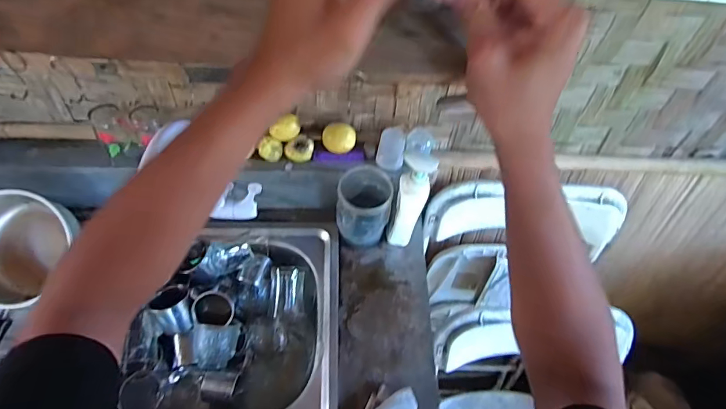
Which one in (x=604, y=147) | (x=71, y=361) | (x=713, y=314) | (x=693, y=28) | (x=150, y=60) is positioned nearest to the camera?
(x=71, y=361)

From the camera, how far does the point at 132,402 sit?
0.75 m

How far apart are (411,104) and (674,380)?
1.36 meters

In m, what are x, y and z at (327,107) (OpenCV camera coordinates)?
(-0.066, -0.179, 0.779)

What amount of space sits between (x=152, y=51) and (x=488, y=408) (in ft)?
3.41

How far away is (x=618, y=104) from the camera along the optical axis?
2.640 ft

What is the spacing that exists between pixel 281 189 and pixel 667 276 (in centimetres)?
106.8

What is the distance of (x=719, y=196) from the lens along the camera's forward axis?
0.97 m

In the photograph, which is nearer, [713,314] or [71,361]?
[71,361]

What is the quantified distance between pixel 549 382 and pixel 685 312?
4.245 feet

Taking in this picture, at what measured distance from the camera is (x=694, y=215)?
3.318ft

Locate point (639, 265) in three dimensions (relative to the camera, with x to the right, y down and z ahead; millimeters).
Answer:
(728, 160, 1105)

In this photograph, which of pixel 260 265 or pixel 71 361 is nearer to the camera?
pixel 71 361

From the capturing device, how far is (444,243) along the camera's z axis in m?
1.01

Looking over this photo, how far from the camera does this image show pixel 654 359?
1.43 metres

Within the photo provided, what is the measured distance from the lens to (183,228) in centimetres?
32.9

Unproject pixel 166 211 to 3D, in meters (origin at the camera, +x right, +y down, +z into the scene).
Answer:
(-0.147, 0.005, 0.313)

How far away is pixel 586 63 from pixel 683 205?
51.3 cm

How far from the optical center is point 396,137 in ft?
2.59

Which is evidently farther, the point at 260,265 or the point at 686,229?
the point at 686,229

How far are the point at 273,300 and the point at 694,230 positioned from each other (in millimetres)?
1030

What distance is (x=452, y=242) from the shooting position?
1.02m

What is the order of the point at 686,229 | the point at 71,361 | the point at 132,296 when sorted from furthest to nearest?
the point at 686,229 > the point at 132,296 > the point at 71,361
